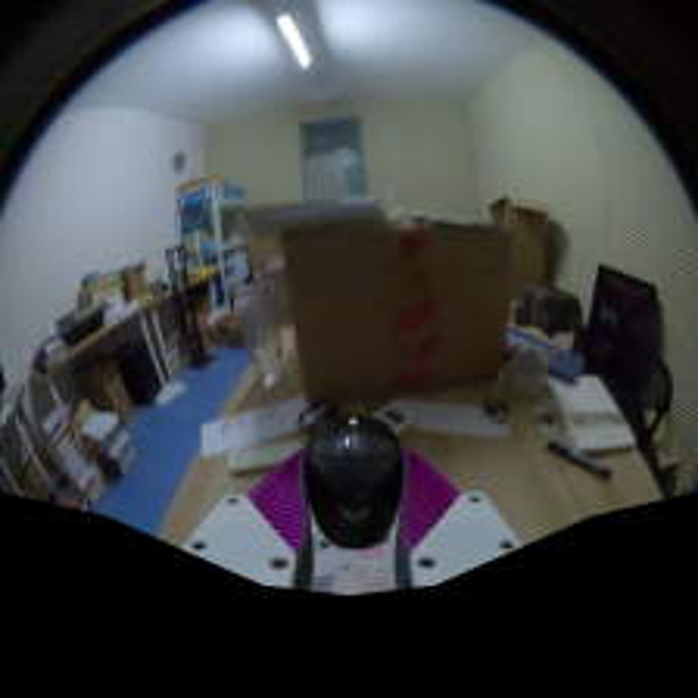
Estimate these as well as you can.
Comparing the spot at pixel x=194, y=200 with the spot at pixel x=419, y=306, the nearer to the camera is the spot at pixel x=419, y=306.
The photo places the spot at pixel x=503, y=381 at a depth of 0.51 metres.
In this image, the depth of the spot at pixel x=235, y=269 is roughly 3.05 metres.
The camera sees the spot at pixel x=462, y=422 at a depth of 0.43 metres.
